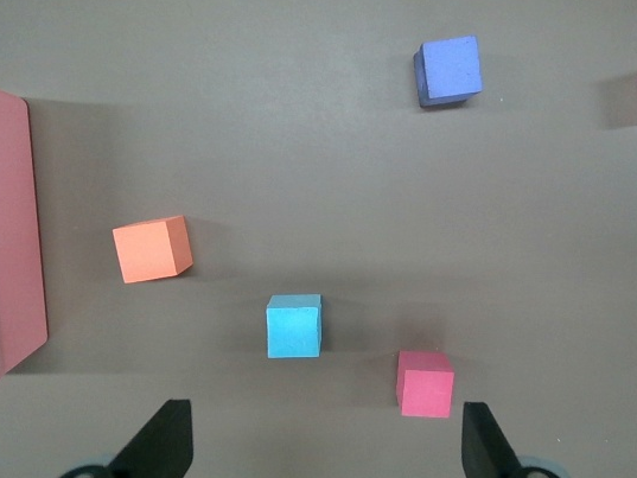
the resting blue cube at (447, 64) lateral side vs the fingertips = right
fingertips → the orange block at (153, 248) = 41 cm
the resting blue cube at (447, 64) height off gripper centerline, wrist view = up: 22 cm
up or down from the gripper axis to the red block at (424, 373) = down
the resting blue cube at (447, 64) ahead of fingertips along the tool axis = 35 cm
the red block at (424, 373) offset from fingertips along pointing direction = 37 cm
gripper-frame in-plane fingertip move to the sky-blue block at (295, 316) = left: 6 cm, then down: 6 cm
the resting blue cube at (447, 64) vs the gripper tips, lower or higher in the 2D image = higher
